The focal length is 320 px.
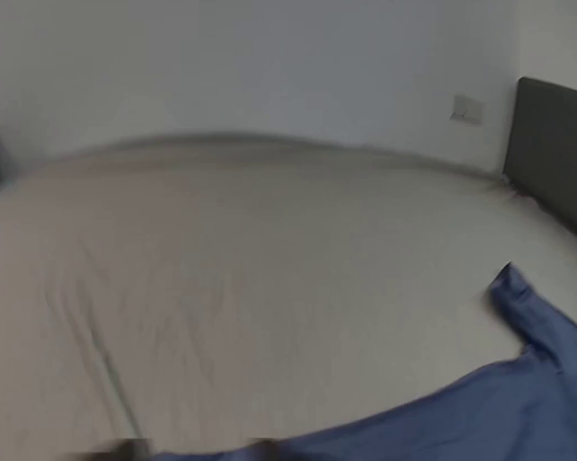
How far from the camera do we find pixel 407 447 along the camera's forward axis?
19.3 cm

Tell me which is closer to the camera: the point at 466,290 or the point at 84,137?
the point at 466,290

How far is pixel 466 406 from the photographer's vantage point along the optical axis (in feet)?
0.834

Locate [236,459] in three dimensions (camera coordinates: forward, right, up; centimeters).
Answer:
(17.0, -2.7, -15.2)

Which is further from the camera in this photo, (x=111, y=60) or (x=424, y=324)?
(x=111, y=60)

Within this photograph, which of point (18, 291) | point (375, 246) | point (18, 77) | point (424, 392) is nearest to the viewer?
point (424, 392)

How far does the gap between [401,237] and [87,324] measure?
513mm

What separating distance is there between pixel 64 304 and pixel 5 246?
0.274 metres

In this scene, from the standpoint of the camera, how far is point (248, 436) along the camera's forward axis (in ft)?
0.671

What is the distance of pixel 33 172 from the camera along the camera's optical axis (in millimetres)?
869

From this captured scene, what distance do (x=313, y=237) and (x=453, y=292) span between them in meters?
0.232

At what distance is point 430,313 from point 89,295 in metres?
0.432

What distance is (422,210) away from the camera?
70.1cm

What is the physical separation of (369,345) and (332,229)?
0.856 ft

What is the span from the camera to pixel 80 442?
164 mm

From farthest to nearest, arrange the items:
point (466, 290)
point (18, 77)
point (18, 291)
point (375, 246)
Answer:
point (18, 77) > point (375, 246) > point (466, 290) > point (18, 291)

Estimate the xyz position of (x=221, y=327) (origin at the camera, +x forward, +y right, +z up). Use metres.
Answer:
(0.308, -0.067, -0.100)

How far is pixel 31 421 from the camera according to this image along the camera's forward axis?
6.50 inches

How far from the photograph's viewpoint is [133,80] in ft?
3.274

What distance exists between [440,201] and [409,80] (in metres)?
0.635

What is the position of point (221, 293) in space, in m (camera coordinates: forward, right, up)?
(0.360, -0.078, -0.073)

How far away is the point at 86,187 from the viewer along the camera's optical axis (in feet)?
2.224
